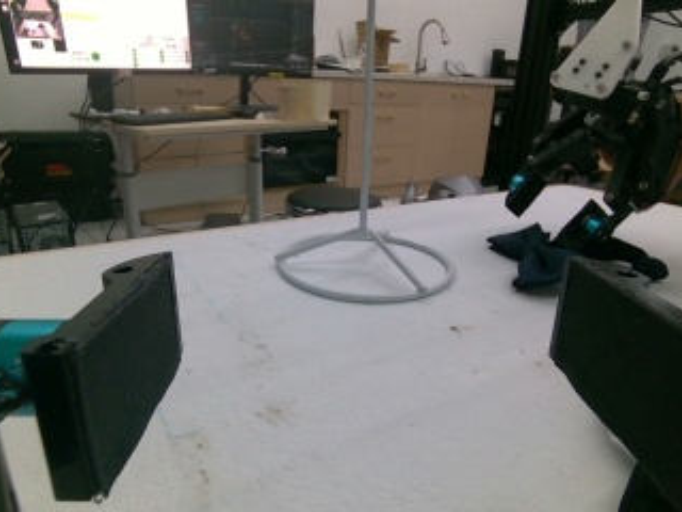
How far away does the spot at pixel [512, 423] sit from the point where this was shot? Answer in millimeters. Approx. 205 millimeters.
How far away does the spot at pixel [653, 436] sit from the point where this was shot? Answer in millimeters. Approx. 75 millimeters.
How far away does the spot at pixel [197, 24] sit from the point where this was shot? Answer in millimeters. Approx. 1717 millimeters.
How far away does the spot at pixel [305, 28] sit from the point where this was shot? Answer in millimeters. Approx. 1926 millimeters.
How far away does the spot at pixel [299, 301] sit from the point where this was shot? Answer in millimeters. Approx. 305 millimeters.
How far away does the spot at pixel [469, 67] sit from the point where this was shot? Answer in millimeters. Approx. 3517 millimeters.
